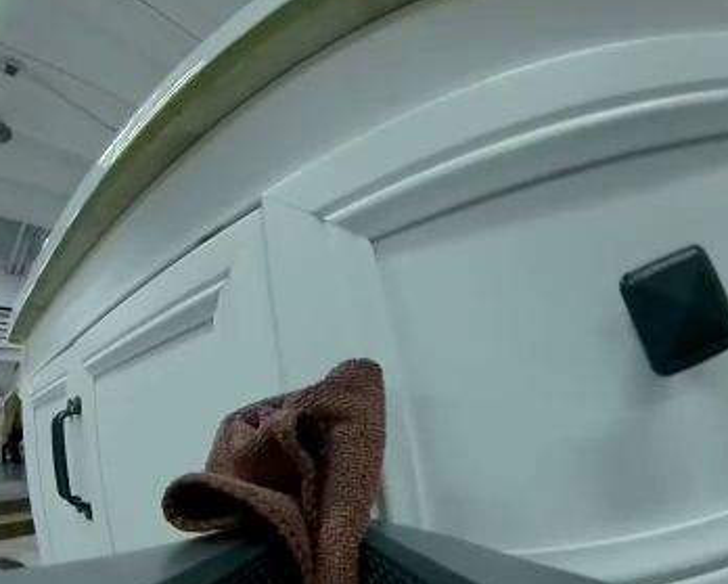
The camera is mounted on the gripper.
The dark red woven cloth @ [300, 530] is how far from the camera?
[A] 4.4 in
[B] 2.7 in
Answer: B
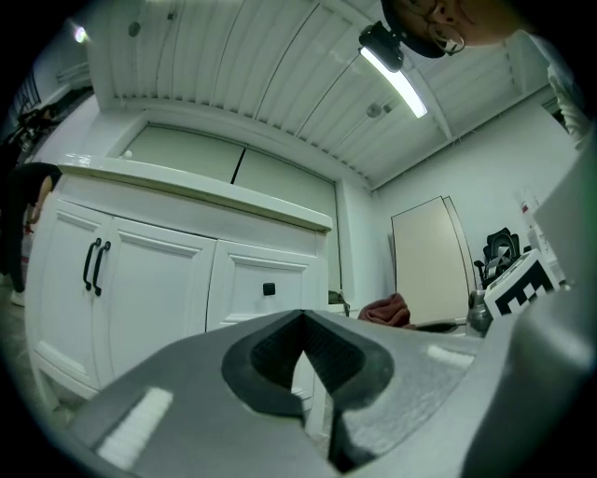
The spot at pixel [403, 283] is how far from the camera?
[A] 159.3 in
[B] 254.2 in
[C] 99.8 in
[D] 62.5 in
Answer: D
